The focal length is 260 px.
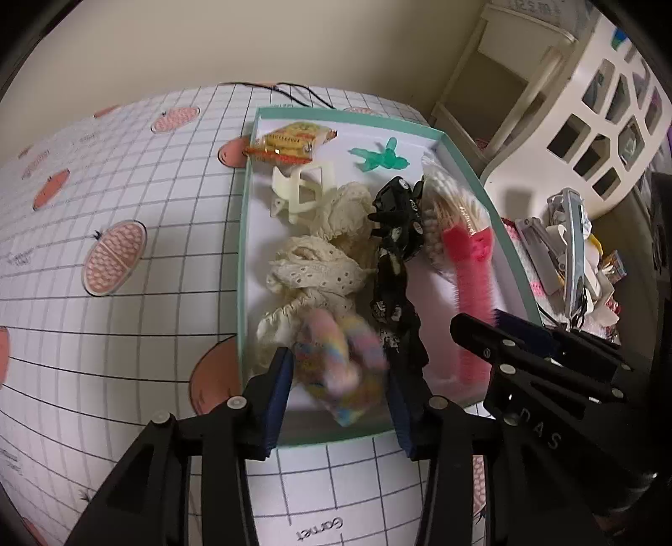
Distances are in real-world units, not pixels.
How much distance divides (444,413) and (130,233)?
220 millimetres

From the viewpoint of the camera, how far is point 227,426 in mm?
63

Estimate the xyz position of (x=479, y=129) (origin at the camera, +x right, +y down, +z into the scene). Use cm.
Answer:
(33.5, -36.2, 44.5)

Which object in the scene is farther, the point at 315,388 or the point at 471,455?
the point at 315,388

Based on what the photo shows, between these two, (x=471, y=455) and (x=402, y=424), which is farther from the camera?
(x=402, y=424)

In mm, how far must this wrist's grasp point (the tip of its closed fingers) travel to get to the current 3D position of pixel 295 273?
47

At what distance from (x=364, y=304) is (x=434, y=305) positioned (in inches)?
2.36

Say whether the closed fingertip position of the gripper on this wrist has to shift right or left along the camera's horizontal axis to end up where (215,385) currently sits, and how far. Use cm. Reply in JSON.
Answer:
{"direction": "left", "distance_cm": 6.7}

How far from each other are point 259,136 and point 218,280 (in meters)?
0.153

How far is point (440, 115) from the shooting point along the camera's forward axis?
0.345m

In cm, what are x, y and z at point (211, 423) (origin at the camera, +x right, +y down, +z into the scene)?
(-3.8, 4.2, 6.4)

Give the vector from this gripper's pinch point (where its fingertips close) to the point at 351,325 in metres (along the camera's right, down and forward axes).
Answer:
(0.008, -0.016, -0.007)

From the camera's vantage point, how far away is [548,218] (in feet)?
1.037

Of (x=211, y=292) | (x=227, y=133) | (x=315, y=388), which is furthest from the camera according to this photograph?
(x=227, y=133)

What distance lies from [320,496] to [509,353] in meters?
0.127

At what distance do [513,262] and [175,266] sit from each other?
290 millimetres

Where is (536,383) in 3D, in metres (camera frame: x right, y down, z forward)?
(0.081, 0.039, 0.074)

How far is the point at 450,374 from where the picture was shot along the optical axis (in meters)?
0.160

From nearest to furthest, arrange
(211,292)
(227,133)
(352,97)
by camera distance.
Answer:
1. (211,292)
2. (227,133)
3. (352,97)

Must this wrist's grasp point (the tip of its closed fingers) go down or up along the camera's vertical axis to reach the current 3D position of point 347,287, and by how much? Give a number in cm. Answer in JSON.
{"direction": "up", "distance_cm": 3.4}

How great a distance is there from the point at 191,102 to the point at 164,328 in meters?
0.284

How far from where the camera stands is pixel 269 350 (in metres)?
0.127

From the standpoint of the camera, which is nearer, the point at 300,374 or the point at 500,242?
the point at 300,374

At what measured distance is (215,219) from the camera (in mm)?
169

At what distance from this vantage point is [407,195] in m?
0.174

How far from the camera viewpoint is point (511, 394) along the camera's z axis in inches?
3.09

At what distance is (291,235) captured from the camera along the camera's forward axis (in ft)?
0.582
